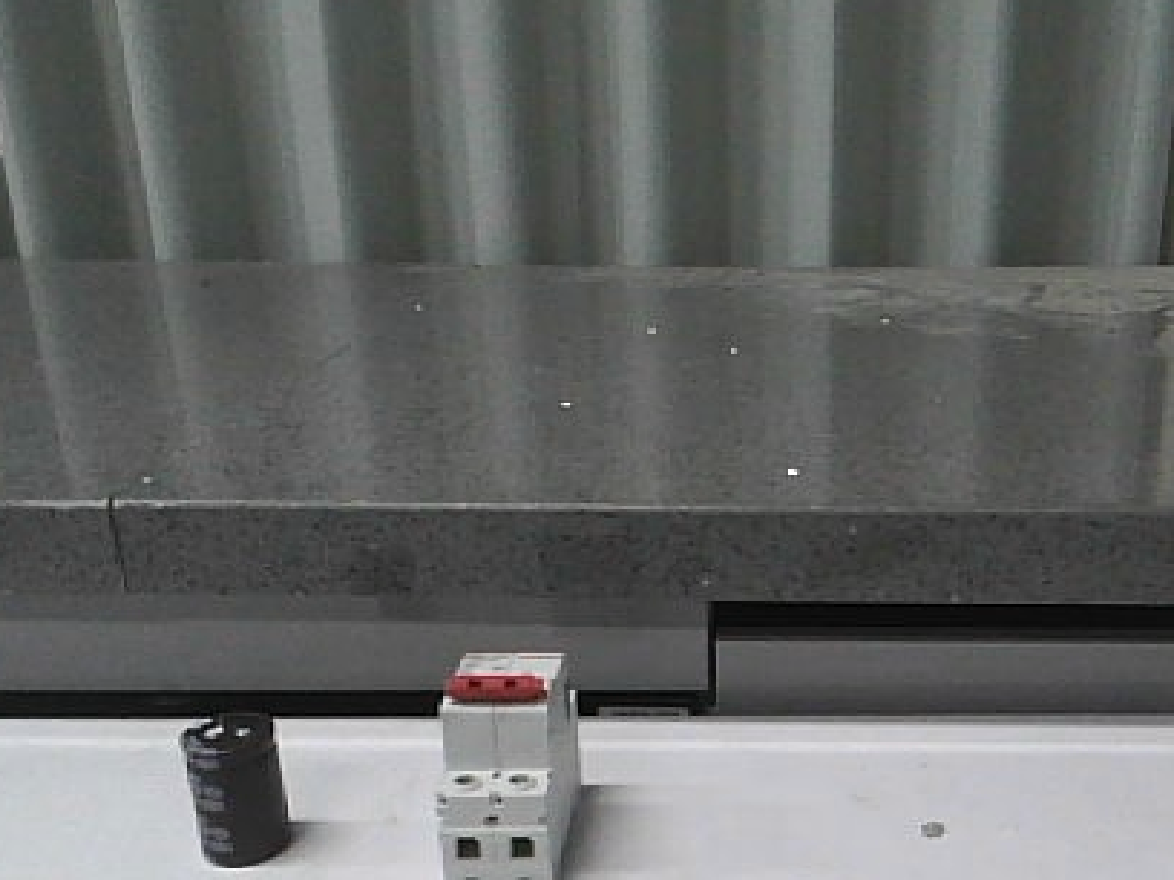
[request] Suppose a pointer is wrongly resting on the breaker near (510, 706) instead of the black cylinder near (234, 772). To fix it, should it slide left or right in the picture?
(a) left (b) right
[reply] a
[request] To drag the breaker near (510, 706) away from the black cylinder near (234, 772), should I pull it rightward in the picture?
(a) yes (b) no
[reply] a
